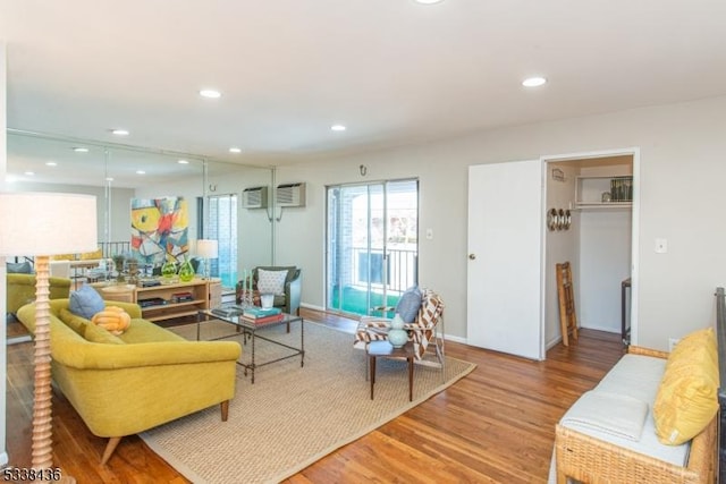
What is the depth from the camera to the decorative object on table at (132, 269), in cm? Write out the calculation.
Edge pixels: (132, 257), (133, 284)
Real size across the view ≈ 34.5 cm
Size in the image = √((133 - 132)² + (284 - 257)²) = 27 px
Focal length ≈ 400 px
Distance = focal length · real size / size in the image = 400 · 34.5 / 27 = 511.1 cm
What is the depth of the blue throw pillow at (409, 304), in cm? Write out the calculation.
Edge pixels: (418, 286), (402, 320)
Real size across the view ≈ 32.6 cm
Size in the image = √((418 - 402)² + (320 - 286)²) = 38 px
Distance = focal length · real size / size in the image = 400 · 32.6 / 38 = 343.2 cm
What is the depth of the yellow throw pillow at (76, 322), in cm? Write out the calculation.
Edge pixels: (59, 313), (86, 329)
Real size across the view ≈ 23.5 cm
Size in the image = √((86 - 59)² + (329 - 313)²) = 31 px
Distance = focal length · real size / size in the image = 400 · 23.5 / 31 = 303.2 cm
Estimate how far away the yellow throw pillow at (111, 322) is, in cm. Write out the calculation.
Edge pixels: (97, 312), (128, 328)
Real size across the view ≈ 28.9 cm
Size in the image = √((128 - 97)² + (328 - 312)²) = 35 px
Distance = focal length · real size / size in the image = 400 · 28.9 / 35 = 330.3 cm
